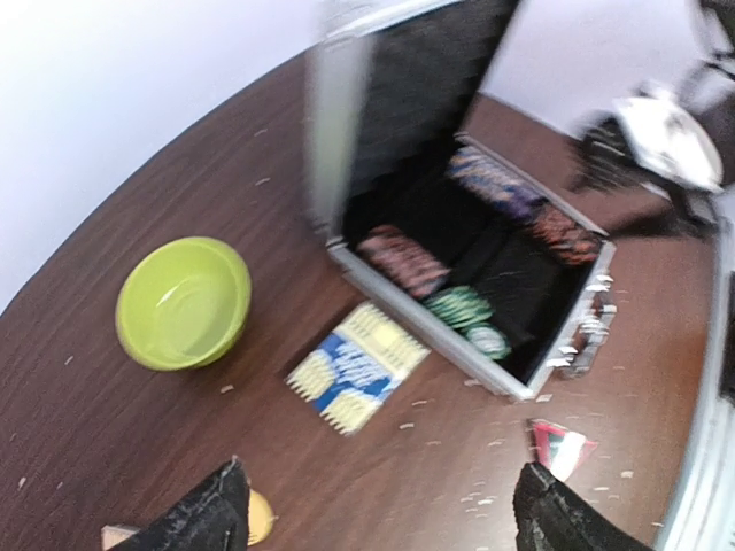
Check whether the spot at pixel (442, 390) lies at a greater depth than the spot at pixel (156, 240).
No.
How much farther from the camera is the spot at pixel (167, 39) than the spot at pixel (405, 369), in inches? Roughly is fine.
2 inches.
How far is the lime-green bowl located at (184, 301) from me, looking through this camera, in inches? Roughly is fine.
13 inches.
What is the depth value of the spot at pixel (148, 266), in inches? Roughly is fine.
12 inches.
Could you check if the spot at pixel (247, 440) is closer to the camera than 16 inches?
Yes.
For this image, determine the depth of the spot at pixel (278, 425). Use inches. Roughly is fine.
11 inches.
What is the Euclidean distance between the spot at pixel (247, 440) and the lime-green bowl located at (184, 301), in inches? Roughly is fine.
5 inches.
